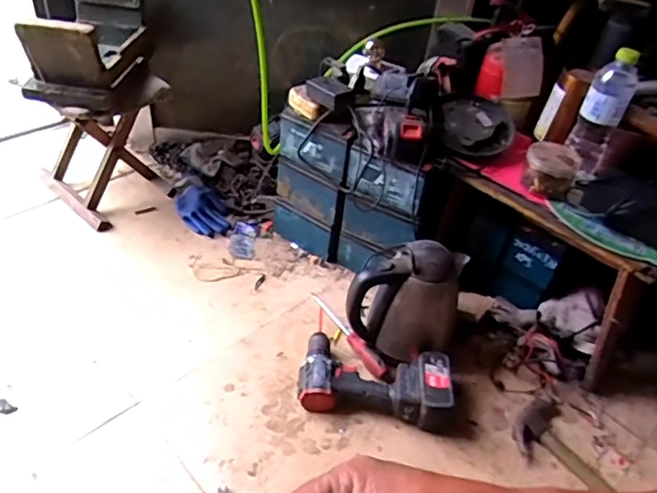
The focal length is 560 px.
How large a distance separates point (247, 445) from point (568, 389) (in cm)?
58.1

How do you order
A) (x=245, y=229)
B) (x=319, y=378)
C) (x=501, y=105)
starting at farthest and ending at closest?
(x=245, y=229)
(x=501, y=105)
(x=319, y=378)

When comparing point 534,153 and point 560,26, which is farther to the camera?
point 560,26

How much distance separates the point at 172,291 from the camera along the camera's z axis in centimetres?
109.9

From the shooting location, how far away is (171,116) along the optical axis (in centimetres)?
142.1

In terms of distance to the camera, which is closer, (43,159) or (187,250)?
(187,250)

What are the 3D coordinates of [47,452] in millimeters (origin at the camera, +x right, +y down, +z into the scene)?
(-421, 308, 841)

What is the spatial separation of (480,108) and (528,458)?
0.634 meters

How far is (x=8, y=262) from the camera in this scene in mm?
1166

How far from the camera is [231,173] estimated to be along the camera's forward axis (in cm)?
132.5

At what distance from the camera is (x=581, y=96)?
98.7cm

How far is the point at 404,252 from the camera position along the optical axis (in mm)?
929

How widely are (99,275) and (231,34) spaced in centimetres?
58.3

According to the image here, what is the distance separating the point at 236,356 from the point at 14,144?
87.9cm

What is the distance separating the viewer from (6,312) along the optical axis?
41.97 inches

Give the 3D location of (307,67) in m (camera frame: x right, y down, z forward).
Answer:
(-0.047, -0.412, 1.291)

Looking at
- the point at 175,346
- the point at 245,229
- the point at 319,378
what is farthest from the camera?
the point at 245,229

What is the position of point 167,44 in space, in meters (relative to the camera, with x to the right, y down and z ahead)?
(-0.375, -0.470, 1.308)

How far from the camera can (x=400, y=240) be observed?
42.16 inches

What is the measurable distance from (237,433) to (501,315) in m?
0.539

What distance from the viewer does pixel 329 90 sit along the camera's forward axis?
39.01 inches

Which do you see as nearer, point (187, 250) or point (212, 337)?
point (212, 337)

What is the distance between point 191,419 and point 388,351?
0.349 metres
